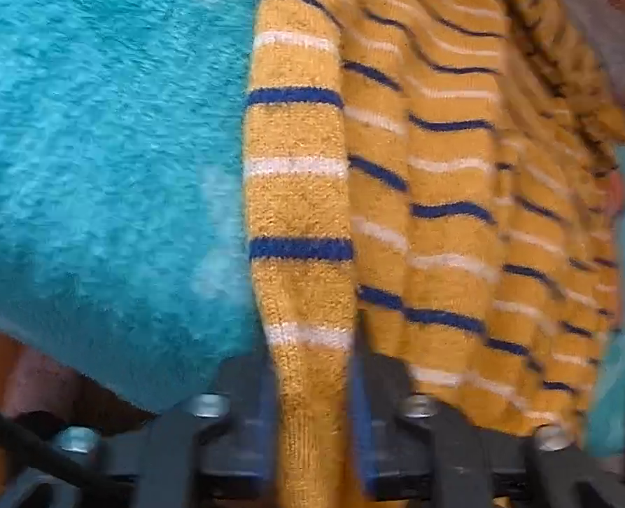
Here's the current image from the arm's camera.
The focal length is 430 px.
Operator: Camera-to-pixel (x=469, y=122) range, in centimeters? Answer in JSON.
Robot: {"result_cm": 16.8}
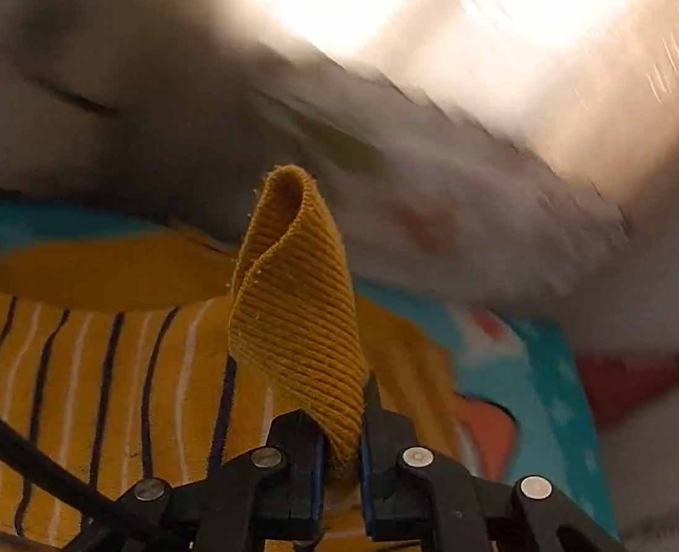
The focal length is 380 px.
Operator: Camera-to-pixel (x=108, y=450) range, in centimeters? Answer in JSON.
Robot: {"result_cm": 16.7}
